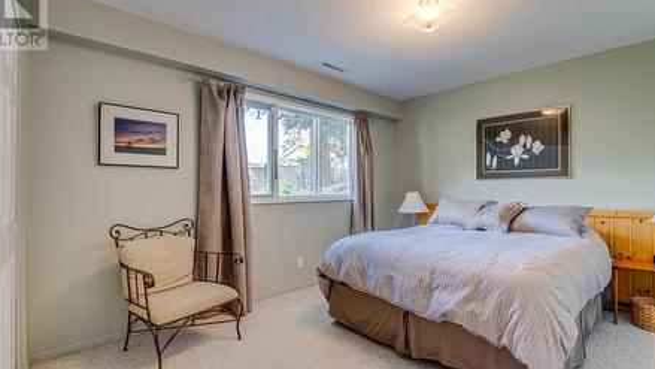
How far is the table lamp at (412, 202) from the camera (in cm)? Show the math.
Edges: (397, 210), (428, 210)
Actual size ≈ 39.6 cm
Apparent size = 428 - 397 = 31 px
Focal length ≈ 330 px
Depth = focal length · actual size / apparent size = 330 · 39.6 / 31 = 421.5 cm
